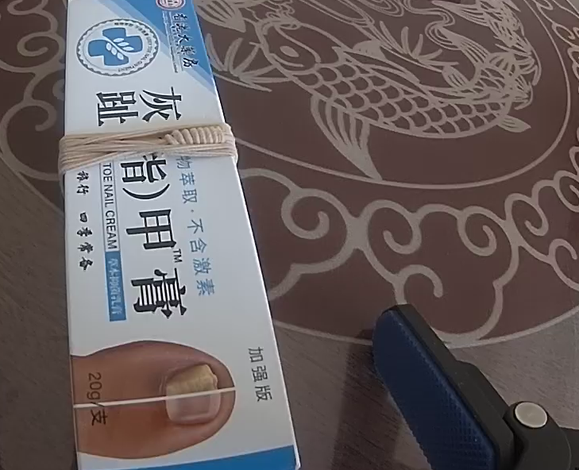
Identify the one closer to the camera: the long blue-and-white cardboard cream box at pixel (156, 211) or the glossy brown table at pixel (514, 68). The long blue-and-white cardboard cream box
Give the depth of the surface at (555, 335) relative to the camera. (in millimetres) Approx. 139 millimetres
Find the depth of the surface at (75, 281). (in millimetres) Approx. 91 millimetres
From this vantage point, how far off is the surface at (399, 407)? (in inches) Approx. 4.2 inches
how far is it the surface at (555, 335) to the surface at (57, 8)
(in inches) Approx. 8.6 inches
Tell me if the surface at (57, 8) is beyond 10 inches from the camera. No
